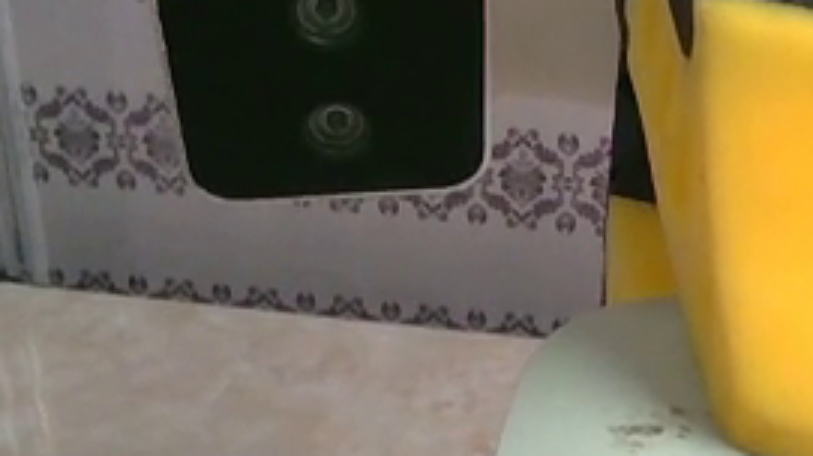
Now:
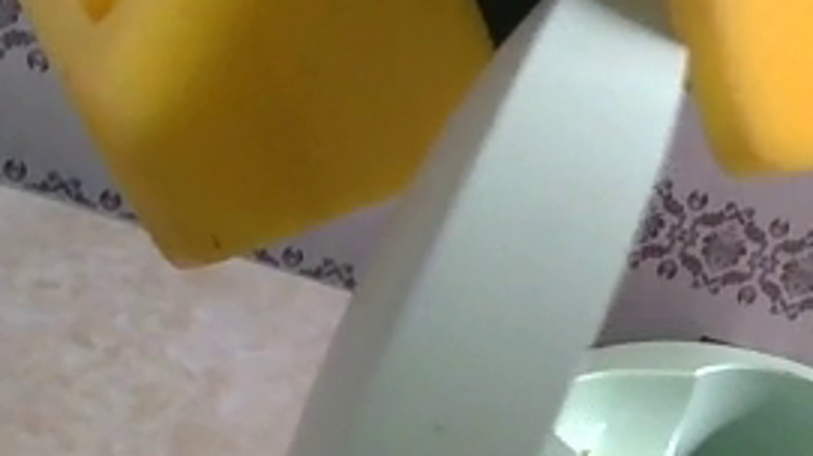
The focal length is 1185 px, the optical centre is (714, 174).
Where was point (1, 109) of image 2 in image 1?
[368, 258]
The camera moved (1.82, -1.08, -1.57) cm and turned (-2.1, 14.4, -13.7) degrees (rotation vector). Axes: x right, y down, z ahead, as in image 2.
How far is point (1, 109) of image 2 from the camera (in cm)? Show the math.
In image 1: (368, 258)
Lens distortion: too large to triangulate
Depth ≈ 72.9 cm
